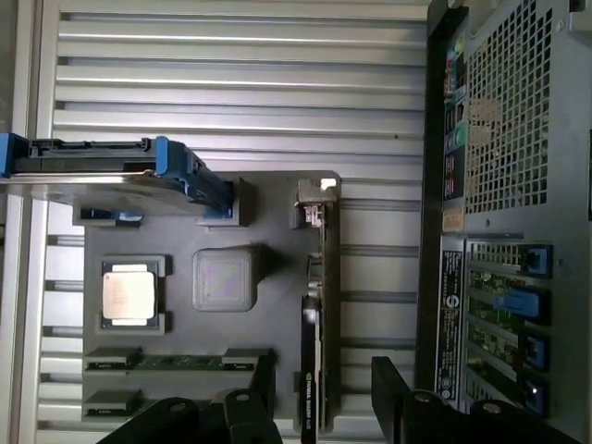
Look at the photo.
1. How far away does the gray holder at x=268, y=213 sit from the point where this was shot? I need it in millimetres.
303 millimeters
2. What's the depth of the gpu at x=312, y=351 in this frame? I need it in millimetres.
226 millimeters
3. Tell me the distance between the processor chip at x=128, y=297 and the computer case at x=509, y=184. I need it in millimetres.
275 millimeters
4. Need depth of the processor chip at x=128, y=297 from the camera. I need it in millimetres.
284 millimeters
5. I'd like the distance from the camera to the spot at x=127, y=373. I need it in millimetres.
270 millimeters
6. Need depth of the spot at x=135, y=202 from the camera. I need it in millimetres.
226 millimeters
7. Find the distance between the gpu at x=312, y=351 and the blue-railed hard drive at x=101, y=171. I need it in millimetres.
156 millimeters
